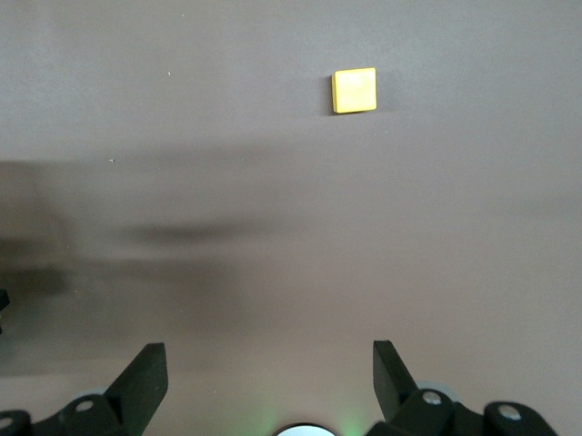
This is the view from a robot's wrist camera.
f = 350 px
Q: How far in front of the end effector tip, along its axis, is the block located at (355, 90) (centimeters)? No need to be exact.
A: 31 centimeters.
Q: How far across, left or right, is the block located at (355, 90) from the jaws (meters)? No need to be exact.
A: Close to 0.09 meters right.
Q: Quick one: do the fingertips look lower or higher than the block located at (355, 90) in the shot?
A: In the shot, the fingertips appear lower than the block located at (355, 90).
